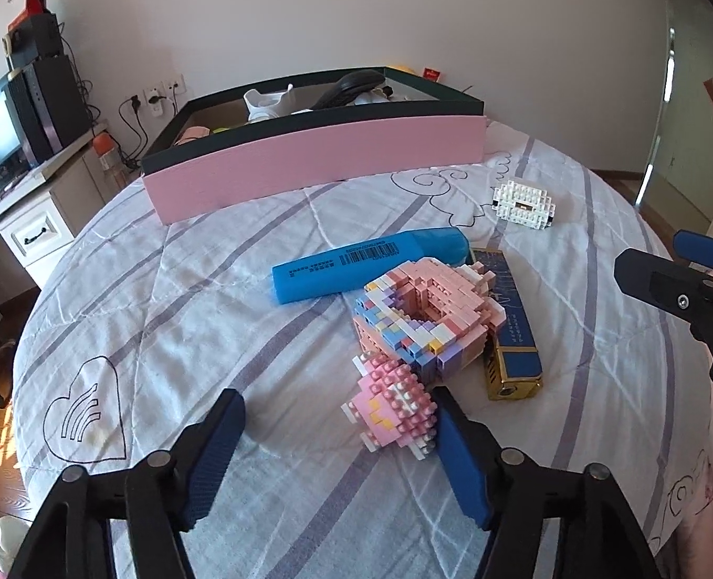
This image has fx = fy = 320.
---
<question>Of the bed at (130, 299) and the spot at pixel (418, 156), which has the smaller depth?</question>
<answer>The bed at (130, 299).</answer>
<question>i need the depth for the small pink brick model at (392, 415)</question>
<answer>Approximately 4 inches.</answer>
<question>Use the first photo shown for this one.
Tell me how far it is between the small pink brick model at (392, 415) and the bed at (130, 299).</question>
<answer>Approximately 6 inches.</answer>
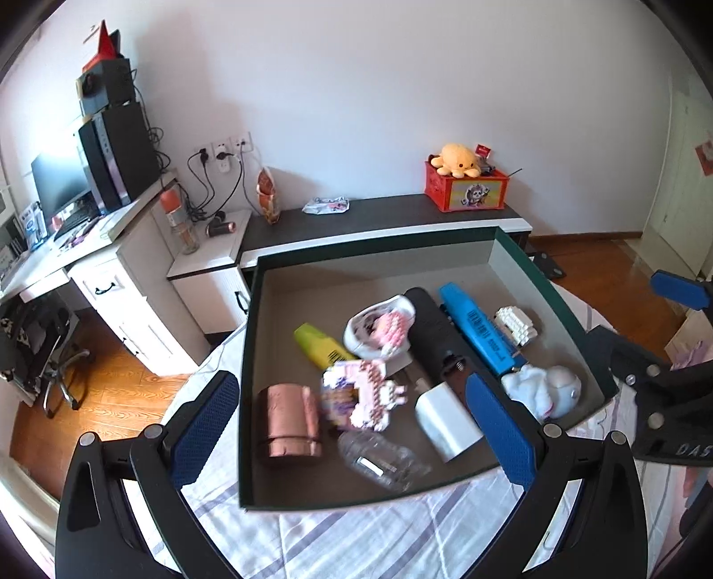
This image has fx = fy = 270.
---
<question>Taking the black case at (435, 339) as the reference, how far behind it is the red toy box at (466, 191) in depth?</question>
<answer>Approximately 31 inches.</answer>
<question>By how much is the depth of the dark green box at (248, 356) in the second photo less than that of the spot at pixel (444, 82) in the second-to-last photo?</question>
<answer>41 inches.</answer>
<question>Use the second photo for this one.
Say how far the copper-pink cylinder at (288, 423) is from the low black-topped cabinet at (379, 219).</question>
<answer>Approximately 38 inches.</answer>
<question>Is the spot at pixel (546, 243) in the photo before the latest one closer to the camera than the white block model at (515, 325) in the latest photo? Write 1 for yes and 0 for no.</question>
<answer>1</answer>
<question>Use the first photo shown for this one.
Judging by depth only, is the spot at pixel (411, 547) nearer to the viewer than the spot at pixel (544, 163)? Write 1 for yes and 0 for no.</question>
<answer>1</answer>
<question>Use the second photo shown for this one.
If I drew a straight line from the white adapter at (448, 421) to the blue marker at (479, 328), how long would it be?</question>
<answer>Approximately 4 inches.</answer>
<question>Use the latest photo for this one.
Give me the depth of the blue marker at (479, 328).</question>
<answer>Approximately 9 inches.</answer>
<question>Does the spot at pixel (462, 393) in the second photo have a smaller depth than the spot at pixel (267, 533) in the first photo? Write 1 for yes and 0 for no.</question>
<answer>0</answer>
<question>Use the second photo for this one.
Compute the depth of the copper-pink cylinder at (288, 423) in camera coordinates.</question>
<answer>Approximately 6 inches.</answer>
